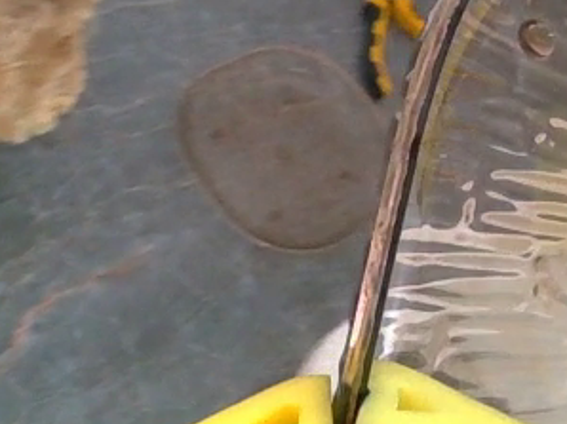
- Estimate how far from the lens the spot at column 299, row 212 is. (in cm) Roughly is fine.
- I'd say 49 centimeters.
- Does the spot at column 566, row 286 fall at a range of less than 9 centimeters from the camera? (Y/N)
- N
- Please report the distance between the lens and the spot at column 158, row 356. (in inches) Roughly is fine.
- It's 17 inches away.
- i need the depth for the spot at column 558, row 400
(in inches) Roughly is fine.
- Its depth is about 5 inches.
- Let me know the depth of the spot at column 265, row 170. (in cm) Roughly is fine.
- I'd say 49 centimeters.
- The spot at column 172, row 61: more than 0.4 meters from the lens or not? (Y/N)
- Y
